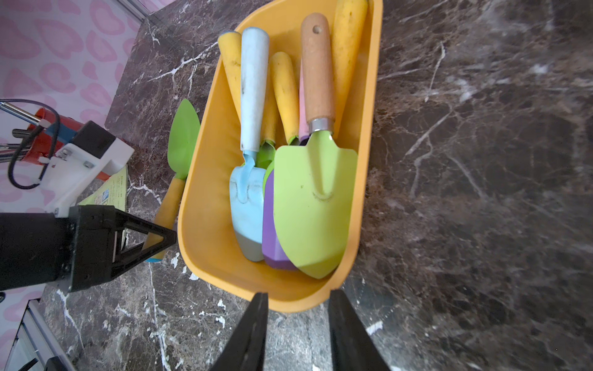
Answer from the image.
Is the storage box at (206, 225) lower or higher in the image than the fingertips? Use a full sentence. In the image, the storage box at (206, 225) appears higher than the fingertips.
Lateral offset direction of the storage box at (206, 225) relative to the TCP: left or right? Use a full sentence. Relative to my fingers, the storage box at (206, 225) is on my left.
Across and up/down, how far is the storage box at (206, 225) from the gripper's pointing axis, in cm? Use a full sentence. Aligning the claw with the storage box at (206, 225) in the gripper's frame takes 9 cm left and 4 cm down.
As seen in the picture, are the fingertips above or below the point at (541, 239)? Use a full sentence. In the picture, the fingertips are below the point at (541, 239).
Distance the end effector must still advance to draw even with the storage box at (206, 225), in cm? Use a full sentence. Depth-wise, along the approach, the storage box at (206, 225) lies in front of the fingers by 11 cm.
